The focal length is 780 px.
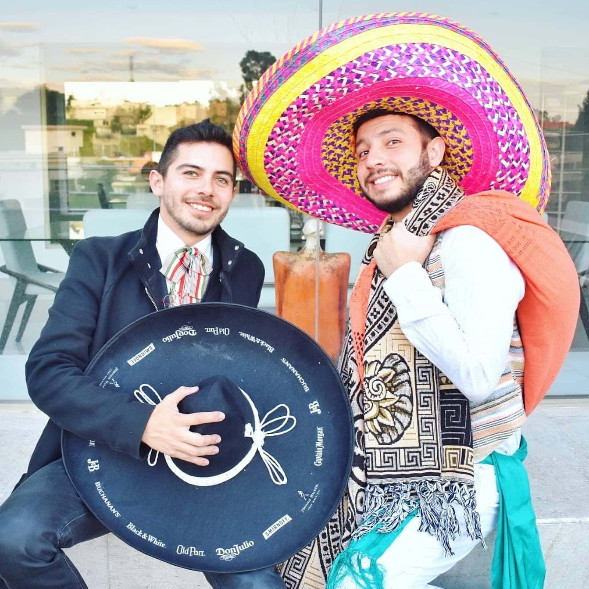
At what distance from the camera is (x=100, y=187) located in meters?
3.74

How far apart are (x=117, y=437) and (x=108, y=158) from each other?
94.2 inches

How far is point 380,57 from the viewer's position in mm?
1754

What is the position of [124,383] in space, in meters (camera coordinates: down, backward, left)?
(0.20, -1.69, 0.37)

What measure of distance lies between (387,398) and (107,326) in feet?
2.35

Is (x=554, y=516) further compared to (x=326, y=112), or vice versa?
(x=554, y=516)

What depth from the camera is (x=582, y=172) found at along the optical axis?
3737 millimetres

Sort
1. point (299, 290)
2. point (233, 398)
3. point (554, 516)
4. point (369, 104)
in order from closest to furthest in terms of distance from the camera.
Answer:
point (233, 398), point (369, 104), point (554, 516), point (299, 290)

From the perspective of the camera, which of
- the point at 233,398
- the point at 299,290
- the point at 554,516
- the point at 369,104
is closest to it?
the point at 233,398

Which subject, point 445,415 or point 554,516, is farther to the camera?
point 554,516

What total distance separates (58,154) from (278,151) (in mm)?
1967

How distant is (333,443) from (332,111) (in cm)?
83

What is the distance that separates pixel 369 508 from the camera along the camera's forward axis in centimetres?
173

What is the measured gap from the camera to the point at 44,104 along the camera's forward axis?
12.0 ft

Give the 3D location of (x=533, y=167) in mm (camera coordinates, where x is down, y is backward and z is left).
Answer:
(-324, -1991, -611)

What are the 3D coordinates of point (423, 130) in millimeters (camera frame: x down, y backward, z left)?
(-415, -1974, -326)

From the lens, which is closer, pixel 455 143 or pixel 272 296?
pixel 455 143

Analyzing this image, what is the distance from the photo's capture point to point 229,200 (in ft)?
6.93

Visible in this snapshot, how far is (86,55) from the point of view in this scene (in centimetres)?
362

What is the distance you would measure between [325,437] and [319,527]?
0.19m

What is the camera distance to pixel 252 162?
213 centimetres

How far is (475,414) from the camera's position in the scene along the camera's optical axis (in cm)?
175

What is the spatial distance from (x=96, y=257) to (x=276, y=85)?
2.02 feet
